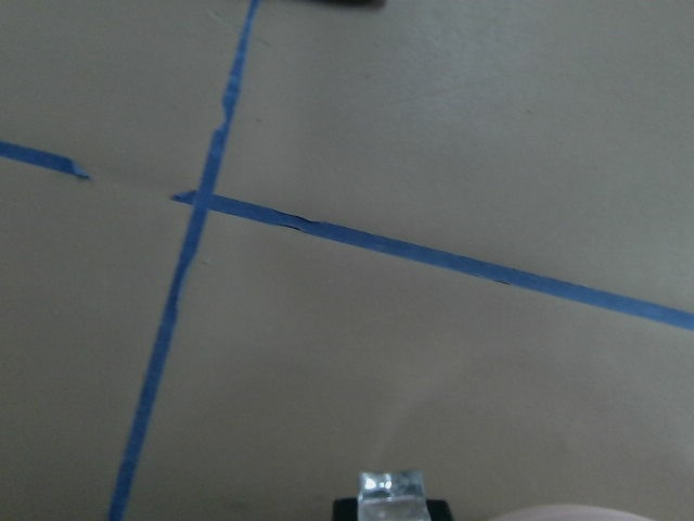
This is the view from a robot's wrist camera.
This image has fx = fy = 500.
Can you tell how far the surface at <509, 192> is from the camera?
314 millimetres

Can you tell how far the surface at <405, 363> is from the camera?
309 millimetres

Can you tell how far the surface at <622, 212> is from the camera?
312 millimetres

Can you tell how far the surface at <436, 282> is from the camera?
312 millimetres

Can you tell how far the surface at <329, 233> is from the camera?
316 millimetres

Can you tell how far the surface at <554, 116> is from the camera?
317 millimetres

